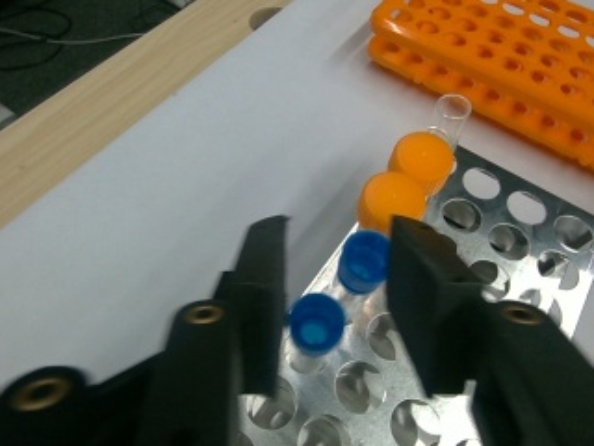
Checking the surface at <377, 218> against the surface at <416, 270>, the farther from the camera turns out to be the surface at <377, 218>.
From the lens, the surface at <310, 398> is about 15 cm away.
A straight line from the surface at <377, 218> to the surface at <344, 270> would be 3 cm long.
